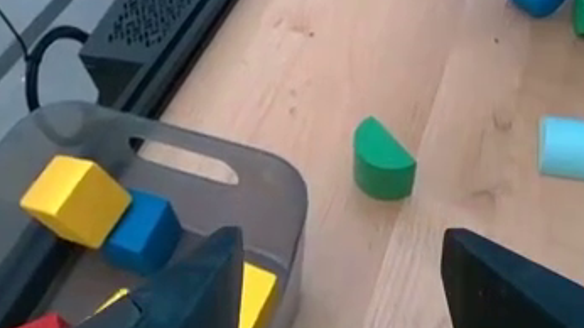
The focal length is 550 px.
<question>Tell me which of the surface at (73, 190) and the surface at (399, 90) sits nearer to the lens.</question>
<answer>The surface at (73, 190)</answer>
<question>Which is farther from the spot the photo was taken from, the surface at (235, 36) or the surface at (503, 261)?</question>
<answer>The surface at (235, 36)</answer>
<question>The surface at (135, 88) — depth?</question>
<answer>0.337m</answer>
